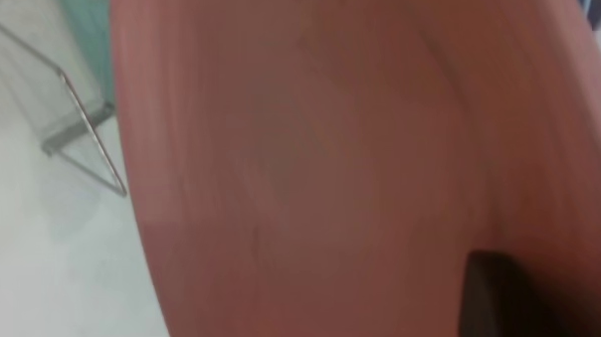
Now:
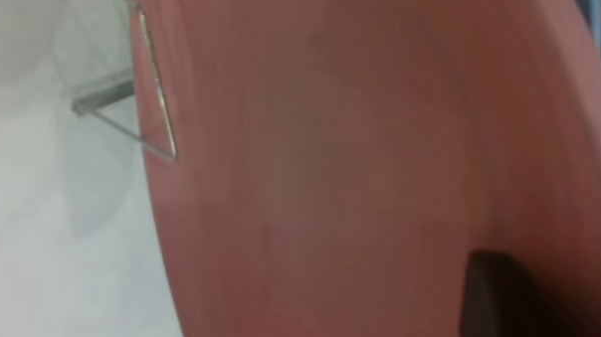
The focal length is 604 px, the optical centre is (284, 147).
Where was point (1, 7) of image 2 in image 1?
out of view
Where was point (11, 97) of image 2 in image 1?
out of view
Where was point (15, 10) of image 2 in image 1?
out of view
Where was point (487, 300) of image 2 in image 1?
on the gripper
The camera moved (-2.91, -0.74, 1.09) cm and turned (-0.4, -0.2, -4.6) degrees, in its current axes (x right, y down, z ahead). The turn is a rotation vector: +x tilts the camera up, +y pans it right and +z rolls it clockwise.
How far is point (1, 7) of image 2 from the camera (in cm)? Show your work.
In image 1: out of view, so can't triangulate
Depth by eye ≈ 26.7 cm
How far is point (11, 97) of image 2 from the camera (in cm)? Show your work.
In image 1: out of view, so can't triangulate
Depth by eye ≈ 28.2 cm
